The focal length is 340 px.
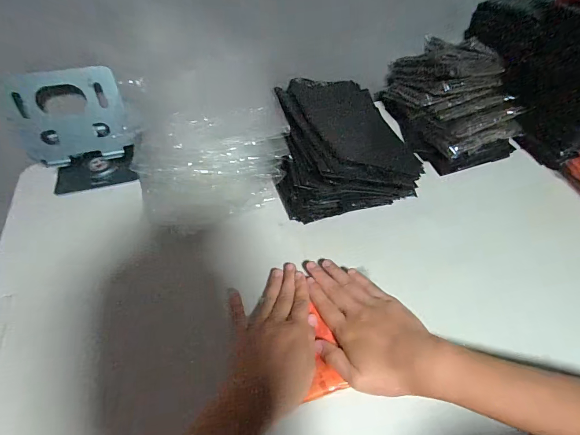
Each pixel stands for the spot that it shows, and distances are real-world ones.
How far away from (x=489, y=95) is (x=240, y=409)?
0.595 meters

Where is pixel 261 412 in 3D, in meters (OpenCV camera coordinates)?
(-0.029, 0.203, 0.358)

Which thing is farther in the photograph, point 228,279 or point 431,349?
point 228,279

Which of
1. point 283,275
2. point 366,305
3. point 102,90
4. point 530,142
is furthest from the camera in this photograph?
point 530,142

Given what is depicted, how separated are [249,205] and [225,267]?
10.1cm

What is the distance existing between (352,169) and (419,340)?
0.764 ft

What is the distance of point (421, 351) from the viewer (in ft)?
1.046

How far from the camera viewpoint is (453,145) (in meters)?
0.531

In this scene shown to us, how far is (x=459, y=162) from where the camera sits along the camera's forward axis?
1.805 feet

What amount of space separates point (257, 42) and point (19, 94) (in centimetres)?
35.1

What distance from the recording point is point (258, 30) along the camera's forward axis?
1.899 feet

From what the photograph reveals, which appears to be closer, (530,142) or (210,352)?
(210,352)

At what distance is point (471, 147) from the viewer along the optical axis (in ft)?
1.786

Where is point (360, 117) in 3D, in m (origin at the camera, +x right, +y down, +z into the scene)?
(0.123, -0.172, 0.578)

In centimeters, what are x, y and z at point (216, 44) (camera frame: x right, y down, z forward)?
(-11.5, -27.5, 55.2)

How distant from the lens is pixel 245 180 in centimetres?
52.4

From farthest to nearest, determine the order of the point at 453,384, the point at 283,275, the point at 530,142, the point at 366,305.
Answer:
the point at 530,142, the point at 283,275, the point at 366,305, the point at 453,384

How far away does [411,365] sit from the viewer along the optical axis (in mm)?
320

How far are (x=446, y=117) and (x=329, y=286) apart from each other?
35.3 cm

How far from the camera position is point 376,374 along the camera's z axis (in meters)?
0.334

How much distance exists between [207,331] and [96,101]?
1.218 feet

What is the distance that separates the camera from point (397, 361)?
32.7 centimetres

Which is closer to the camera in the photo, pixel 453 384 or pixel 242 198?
pixel 453 384
